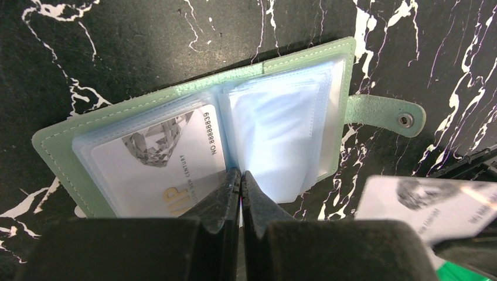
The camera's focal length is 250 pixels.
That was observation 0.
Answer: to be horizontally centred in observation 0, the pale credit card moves right.
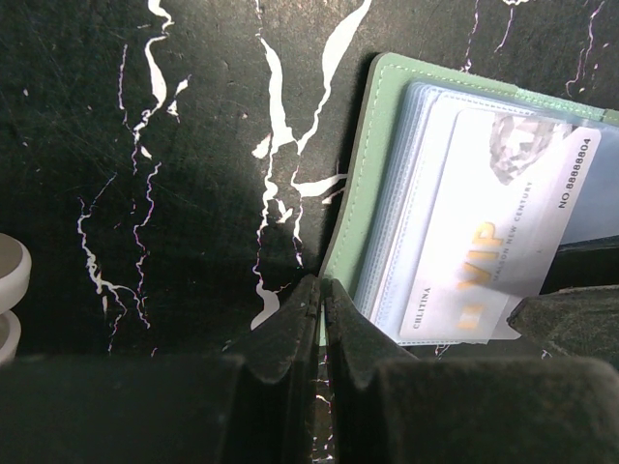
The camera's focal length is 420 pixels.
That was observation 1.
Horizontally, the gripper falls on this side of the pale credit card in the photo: left
